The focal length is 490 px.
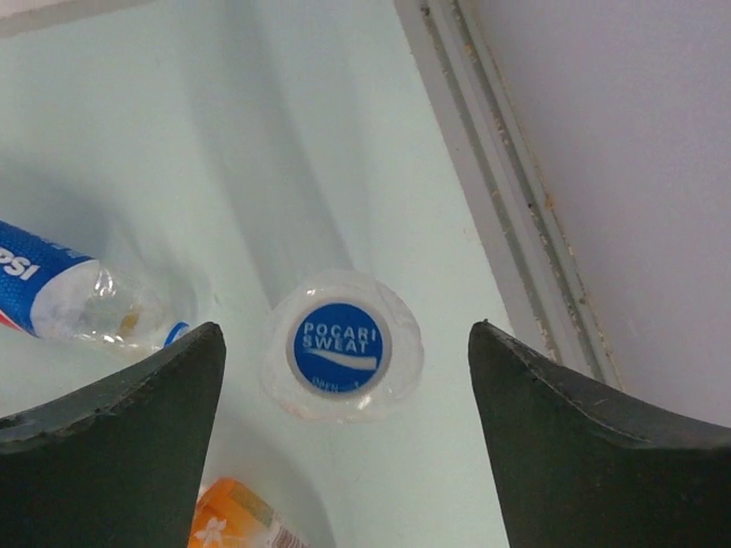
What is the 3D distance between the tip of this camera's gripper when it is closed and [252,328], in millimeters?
204

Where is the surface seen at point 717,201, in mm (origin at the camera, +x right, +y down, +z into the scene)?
(179, -37, 254)

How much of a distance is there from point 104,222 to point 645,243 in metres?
0.366

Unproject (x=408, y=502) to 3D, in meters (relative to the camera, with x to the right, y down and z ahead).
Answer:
(0.028, 0.151, 0.323)

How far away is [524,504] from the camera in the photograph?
10.2 centimetres

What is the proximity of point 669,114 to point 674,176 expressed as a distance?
0.110 ft

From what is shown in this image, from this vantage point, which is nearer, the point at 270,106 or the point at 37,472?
the point at 37,472

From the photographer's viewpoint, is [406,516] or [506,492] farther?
[406,516]

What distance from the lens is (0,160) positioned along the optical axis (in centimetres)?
35.2

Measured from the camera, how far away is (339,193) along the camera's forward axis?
363 millimetres

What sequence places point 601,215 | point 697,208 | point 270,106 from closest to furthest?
point 697,208
point 601,215
point 270,106

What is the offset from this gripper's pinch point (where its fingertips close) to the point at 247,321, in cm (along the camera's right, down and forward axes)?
(-7.6, 1.5, 19.1)

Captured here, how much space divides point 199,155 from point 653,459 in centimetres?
36.0

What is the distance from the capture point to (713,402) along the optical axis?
0.297 meters

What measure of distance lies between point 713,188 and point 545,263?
141 millimetres

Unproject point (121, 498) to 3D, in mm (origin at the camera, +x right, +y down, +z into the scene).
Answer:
(-42, 39, 82)

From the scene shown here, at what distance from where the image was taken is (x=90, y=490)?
0.240 ft

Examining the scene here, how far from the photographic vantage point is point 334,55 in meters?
0.386

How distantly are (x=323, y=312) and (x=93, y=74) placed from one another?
13.65 inches

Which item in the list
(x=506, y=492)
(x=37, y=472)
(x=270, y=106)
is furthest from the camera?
(x=270, y=106)

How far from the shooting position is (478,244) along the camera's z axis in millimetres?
362

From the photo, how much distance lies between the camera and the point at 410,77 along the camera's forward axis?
38.6 centimetres

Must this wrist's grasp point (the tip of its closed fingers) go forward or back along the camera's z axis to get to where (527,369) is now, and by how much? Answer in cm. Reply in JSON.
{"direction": "back", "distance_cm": 4.6}

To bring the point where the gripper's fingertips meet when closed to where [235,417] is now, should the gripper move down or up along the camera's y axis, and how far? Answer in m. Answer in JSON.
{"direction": "down", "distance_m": 0.078}

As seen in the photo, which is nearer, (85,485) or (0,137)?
(85,485)

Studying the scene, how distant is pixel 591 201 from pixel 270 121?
241 millimetres

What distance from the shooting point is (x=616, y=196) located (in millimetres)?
326
